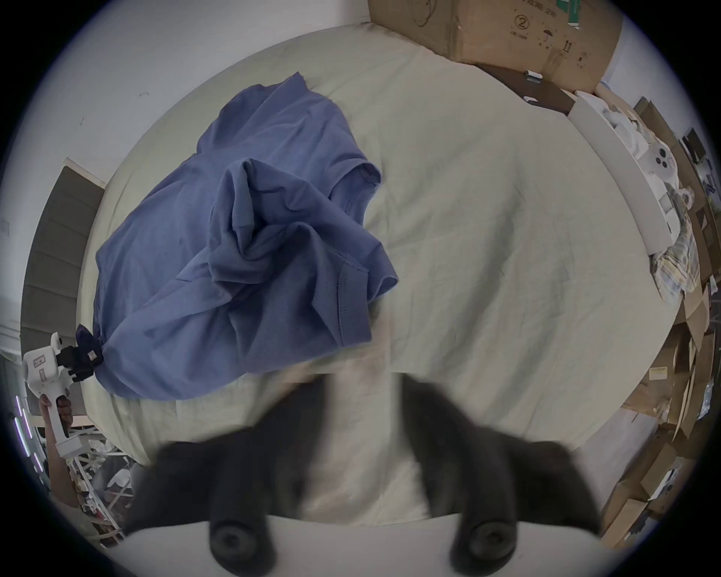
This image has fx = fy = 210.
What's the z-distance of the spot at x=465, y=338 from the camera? 13.6 centimetres
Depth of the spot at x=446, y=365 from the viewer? 13.4 centimetres
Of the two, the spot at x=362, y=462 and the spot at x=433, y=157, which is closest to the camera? the spot at x=362, y=462
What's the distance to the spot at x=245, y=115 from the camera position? 18.6 centimetres
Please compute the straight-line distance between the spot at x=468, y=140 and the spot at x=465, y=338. 19.7 centimetres
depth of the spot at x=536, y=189 15.0 centimetres
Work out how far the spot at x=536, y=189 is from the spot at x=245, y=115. 34.5 centimetres
